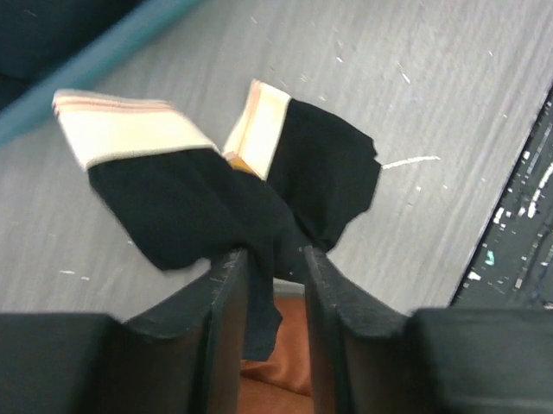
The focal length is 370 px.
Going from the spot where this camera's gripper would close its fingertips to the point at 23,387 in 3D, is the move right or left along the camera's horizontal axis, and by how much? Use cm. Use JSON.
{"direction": "left", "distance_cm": 2.0}

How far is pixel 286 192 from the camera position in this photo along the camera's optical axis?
12.64 inches

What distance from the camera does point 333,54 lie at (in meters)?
0.310

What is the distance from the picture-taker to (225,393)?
0.089 m

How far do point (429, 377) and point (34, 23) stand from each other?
301 mm

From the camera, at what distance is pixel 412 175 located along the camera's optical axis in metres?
0.321

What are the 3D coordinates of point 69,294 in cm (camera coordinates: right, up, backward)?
(-19.1, -8.1, -34.3)

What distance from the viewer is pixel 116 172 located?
0.468ft

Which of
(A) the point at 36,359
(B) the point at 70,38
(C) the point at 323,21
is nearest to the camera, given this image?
(A) the point at 36,359

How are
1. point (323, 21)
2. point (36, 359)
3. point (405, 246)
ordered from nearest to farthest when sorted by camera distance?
point (36, 359) < point (323, 21) < point (405, 246)

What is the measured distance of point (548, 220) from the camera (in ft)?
1.049

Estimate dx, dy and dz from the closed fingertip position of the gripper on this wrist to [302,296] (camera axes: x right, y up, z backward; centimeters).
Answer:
(2.4, -6.0, -18.0)

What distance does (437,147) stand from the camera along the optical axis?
1.041ft

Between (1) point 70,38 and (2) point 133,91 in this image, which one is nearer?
(1) point 70,38

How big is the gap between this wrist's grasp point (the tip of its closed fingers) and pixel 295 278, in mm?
183

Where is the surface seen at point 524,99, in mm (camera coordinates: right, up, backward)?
(209, 90, -310)

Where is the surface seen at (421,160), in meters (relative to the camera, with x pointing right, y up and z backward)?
(0.124, 0.040, -0.319)

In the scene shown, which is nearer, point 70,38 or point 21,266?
point 70,38

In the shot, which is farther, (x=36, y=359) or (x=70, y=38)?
(x=70, y=38)

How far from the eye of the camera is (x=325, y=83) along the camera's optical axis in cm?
31.4

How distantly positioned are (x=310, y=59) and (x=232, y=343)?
0.269m

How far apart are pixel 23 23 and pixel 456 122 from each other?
327 mm

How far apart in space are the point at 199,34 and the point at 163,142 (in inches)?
7.47

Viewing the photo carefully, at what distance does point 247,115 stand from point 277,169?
0.052 meters

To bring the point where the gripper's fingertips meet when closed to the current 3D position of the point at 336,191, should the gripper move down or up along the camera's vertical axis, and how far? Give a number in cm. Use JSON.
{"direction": "up", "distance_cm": 3.1}

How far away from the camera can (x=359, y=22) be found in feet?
1.006

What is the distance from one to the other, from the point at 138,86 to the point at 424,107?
0.798 feet
